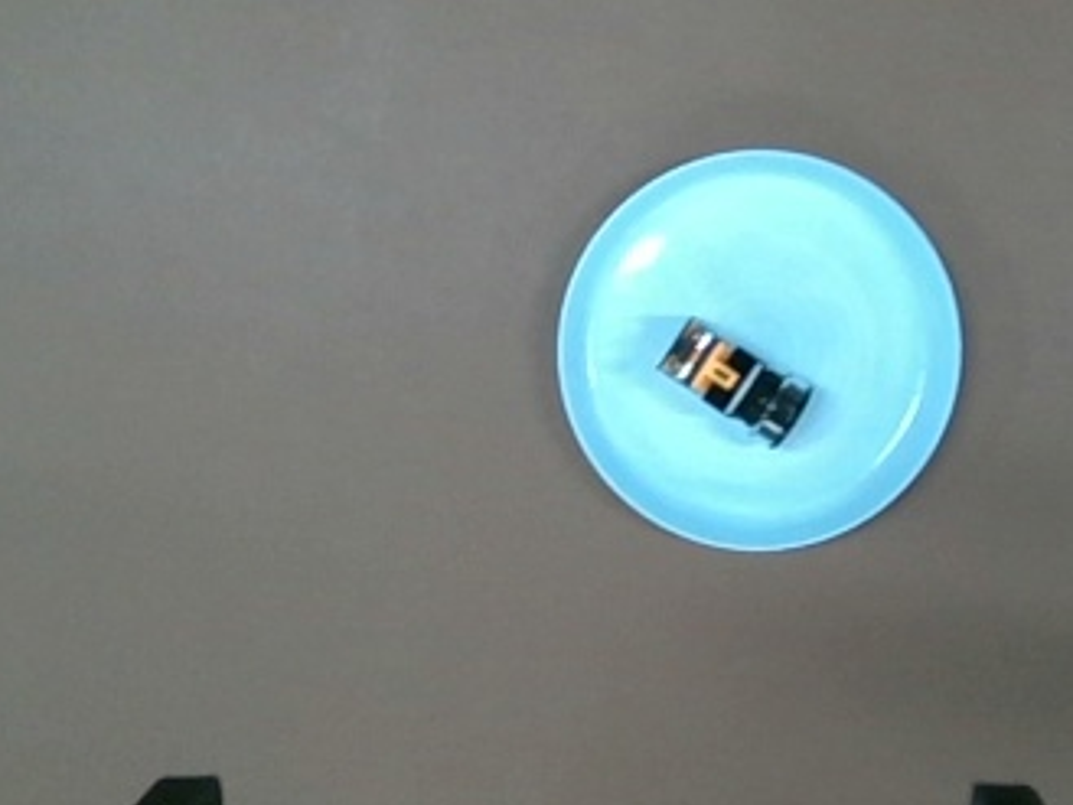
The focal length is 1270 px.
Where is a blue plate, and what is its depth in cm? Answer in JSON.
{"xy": [771, 246], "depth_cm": 59.6}
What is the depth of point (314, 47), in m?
0.606
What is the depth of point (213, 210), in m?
0.612
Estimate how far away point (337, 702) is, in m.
0.622
